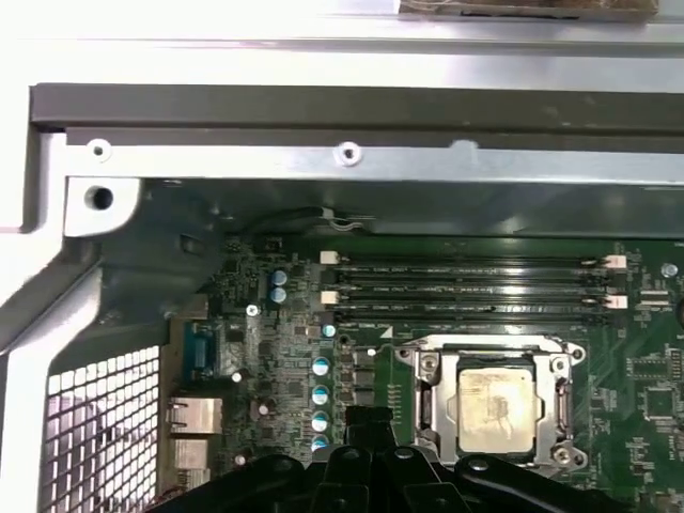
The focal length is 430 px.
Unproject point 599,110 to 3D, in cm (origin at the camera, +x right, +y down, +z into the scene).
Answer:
(5.2, -3.0, 8.3)

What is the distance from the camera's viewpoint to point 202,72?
0.263 meters

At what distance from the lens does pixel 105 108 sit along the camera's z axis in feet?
0.274

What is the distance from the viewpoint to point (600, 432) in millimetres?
226

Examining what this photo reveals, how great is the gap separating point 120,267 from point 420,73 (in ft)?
0.741

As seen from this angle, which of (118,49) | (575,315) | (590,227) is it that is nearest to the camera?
(590,227)

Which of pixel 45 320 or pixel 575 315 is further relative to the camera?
pixel 575 315

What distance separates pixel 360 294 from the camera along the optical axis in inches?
8.94

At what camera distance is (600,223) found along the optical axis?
0.194m

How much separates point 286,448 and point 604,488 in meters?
0.171

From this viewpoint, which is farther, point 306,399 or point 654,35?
point 654,35

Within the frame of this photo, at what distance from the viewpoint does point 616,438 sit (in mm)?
226

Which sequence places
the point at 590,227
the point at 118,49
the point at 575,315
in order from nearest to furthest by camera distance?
the point at 590,227 → the point at 575,315 → the point at 118,49

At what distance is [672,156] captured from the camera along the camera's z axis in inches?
3.30

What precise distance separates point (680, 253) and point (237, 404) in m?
0.256

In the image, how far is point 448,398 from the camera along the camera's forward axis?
220 millimetres

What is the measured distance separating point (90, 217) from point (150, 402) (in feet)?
0.408

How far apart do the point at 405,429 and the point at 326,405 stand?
4.4 cm

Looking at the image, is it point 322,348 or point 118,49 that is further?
point 118,49

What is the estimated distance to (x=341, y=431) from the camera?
0.225m

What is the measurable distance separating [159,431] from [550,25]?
322 millimetres

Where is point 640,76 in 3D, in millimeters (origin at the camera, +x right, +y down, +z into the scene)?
(191, -117, 266)

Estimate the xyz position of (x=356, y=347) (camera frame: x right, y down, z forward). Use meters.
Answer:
(0.009, 0.047, 0.228)
